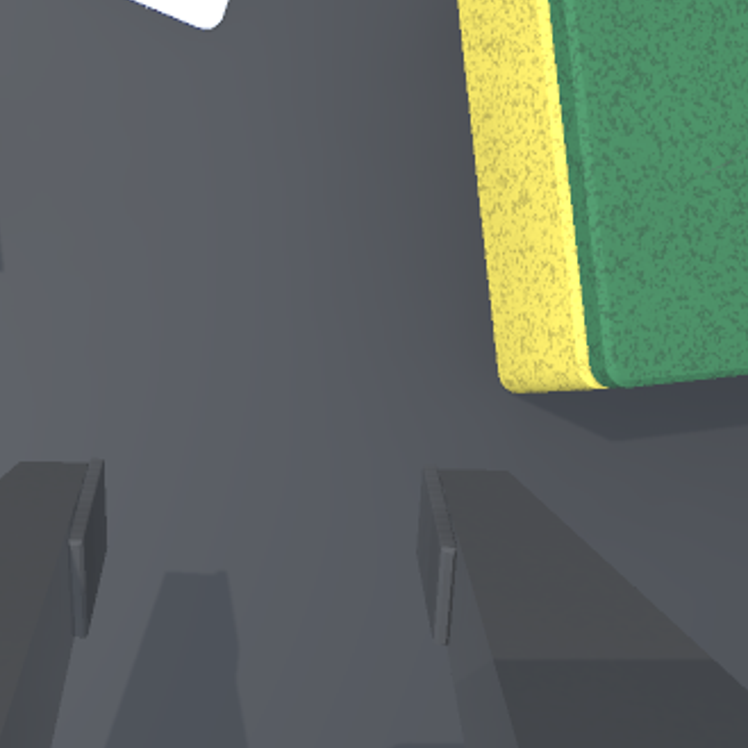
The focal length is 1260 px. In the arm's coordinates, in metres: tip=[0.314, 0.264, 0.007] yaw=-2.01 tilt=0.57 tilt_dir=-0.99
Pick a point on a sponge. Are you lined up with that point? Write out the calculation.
Sponge: pixel (717, 135)
Going straight down, the gripper lands at: (114, 478)
Gap right in the picture ≈ 0.083 m
Gap up in the picture ≈ 0.052 m
Picture right, in the arm's axes = (cos(yaw), sin(yaw)) = (cos(-2.01), sin(-2.01)) = (-0.425, -0.905)
Picture up, in the arm's axes = (-sin(yaw), cos(yaw)) = (0.905, -0.425)
Move = gap right * picture right + gap up * picture up = 0.083 * (-0.425, -0.905) + 0.052 * (0.905, -0.425) = (0.012, -0.097) m
Goal = tip + move = (0.314, 0.264) + (0.012, -0.097) = (0.326, 0.167) m
Distance to move = sqrt(0.012^2 + (-0.097)^2) = 0.098 m
Lined up (within 0.02 m)? 0.098 >= 0.02, so no
